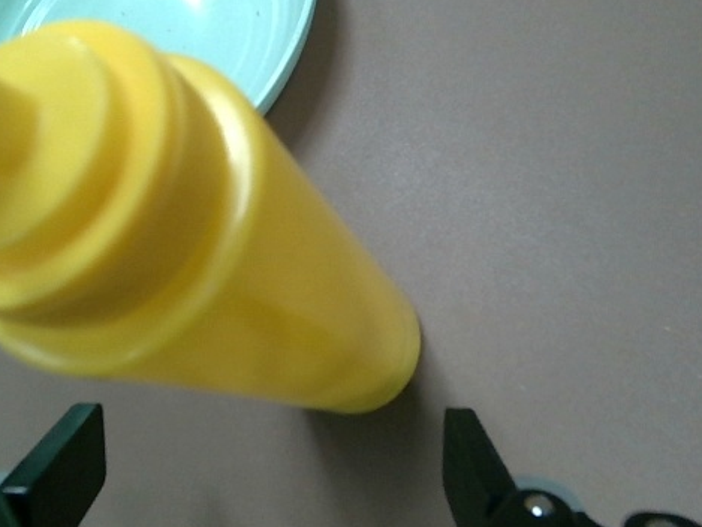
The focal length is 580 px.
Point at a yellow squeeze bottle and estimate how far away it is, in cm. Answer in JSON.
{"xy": [102, 201], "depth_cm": 6.0}
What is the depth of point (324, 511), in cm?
18.3
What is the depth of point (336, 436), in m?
0.190
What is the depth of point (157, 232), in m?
0.062
